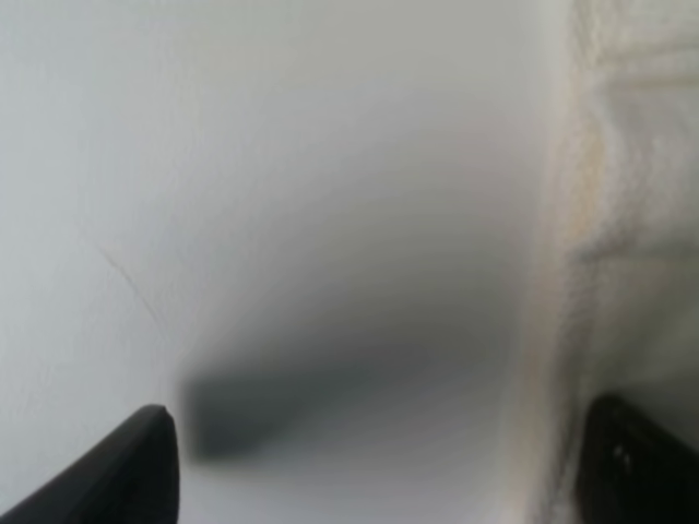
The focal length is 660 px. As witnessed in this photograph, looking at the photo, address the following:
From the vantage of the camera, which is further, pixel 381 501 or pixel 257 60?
pixel 381 501

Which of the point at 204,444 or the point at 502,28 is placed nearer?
the point at 502,28

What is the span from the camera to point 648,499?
0.090 meters

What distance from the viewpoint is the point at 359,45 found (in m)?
0.094

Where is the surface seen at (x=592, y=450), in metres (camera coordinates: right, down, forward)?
(0.038, 0.030, 0.105)

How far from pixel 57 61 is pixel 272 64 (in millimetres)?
31

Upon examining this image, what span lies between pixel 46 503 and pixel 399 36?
7.4 centimetres

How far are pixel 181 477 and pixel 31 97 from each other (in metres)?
0.071

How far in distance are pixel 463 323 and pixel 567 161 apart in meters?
0.031

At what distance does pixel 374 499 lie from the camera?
12.4cm

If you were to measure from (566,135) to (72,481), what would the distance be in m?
0.082

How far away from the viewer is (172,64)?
9.6 cm

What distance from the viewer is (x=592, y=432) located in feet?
0.345

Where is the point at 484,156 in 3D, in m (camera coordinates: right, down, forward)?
(0.020, -0.015, 0.098)

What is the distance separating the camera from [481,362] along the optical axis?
11.4cm

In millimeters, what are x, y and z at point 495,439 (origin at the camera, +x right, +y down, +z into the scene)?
(26, 32, 119)

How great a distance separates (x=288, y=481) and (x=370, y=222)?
2.09 inches

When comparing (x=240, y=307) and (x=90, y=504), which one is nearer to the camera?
(x=90, y=504)

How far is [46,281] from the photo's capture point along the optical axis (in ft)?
0.362

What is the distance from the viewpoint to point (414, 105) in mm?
95

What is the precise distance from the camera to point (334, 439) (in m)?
0.119
